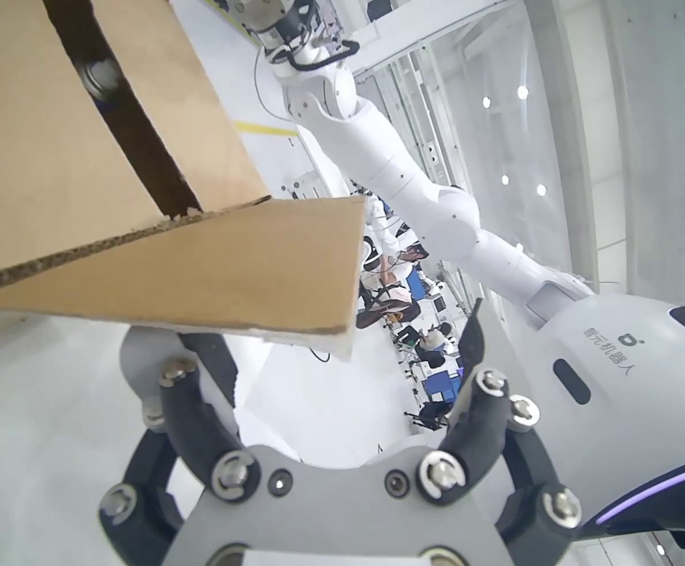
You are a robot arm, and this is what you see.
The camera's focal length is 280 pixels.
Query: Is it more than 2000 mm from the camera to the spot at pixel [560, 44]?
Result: Yes
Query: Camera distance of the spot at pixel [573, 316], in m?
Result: About 0.392 m from the camera.
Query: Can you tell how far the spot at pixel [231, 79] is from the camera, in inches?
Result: Maybe 105.4 in.
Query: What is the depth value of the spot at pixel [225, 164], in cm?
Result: Maybe 27.7 cm.
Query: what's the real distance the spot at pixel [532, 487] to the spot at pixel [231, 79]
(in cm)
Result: About 352.6 cm apart.
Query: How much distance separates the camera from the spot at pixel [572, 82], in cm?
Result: 383.8 cm or so.
